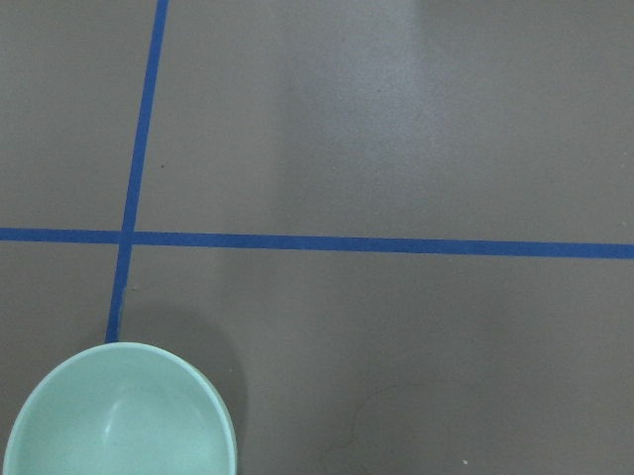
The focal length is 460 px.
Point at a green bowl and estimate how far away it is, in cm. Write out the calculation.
Location: (124, 408)
Opposite edges: (22, 408), (225, 408)
Size in pixels = 225 - 22 = 203 px
True size: about 12.2 cm
Depth = focal length * true size / size in pixels = 460 * 12.2 / 203 = 27.6 cm
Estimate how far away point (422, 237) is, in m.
0.32
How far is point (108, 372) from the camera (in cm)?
28.8
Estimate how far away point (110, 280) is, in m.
0.33
